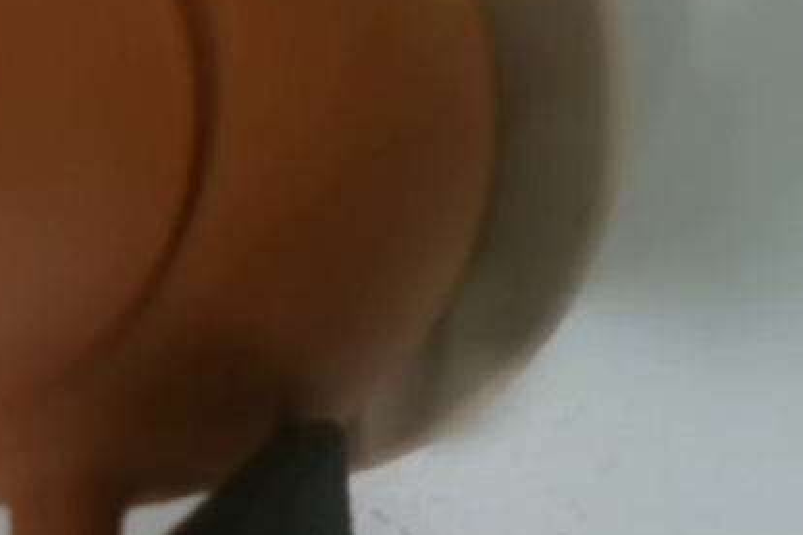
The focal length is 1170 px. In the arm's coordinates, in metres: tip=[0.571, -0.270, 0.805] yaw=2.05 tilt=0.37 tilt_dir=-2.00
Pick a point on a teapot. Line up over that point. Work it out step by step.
Teapot: pixel (172, 139)
Where the gripper would land: (644, 338)
Offset right in the image ≈ -0.032 m
Offset up in the image ≈ 0.034 m
Image right, in the arm's axes = (cos(yaw), sin(yaw)) = (cos(2.05), sin(2.05)) = (-0.461, 0.887)
Image up, in the arm's axes = (-sin(yaw), cos(yaw)) = (-0.887, -0.461)
Move = offset right × image right + offset up × image up = -0.032 × (-0.461, 0.887) + 0.034 × (-0.887, -0.461) = (-0.015, -0.044) m
New position = tip + move = (0.571, -0.270) + (-0.015, -0.044) = (0.556, -0.314) m
Length of the move = √((-0.015)² + (-0.044)²) = 0.046 m
Already lined up (within 0.02 m)? 0.046 ≥ 0.02, so no
